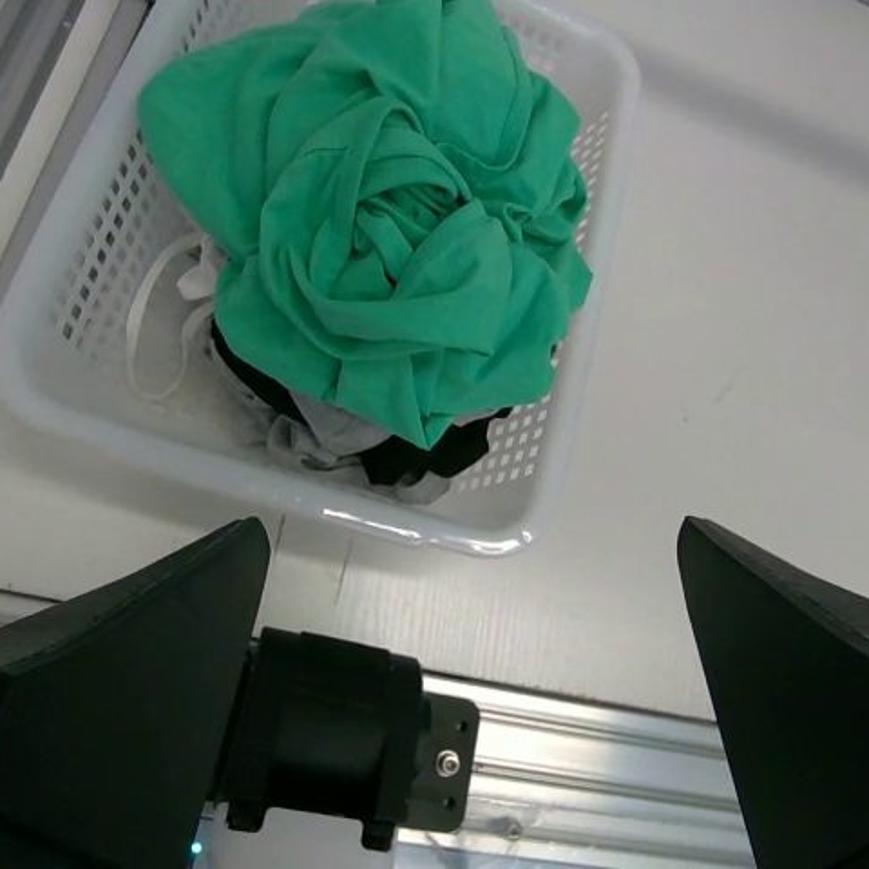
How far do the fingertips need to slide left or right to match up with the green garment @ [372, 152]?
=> 0.041m to the left
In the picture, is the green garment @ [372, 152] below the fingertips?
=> no
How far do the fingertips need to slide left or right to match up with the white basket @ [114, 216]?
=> 0.180m to the left
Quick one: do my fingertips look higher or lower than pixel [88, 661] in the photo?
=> higher
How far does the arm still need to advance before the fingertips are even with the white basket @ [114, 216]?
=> 0.228m
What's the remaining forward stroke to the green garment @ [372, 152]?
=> 0.183m
